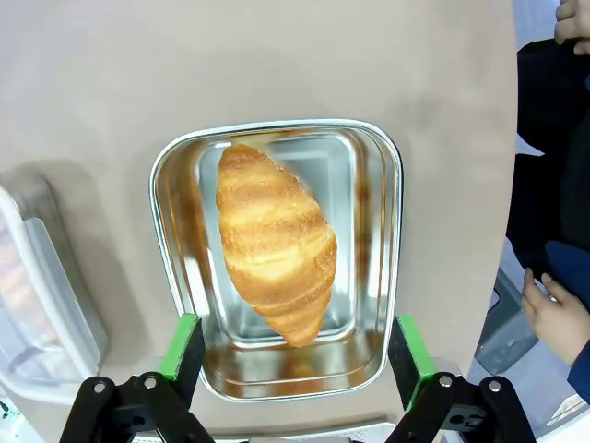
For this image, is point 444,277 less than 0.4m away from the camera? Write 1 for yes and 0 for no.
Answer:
1
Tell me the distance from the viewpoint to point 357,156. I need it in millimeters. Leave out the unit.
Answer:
203
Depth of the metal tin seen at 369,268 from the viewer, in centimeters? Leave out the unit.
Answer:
22.0
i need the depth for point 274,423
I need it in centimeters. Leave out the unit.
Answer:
31.1
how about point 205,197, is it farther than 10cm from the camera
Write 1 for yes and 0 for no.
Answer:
1
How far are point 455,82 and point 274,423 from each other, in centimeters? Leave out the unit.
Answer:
35.2
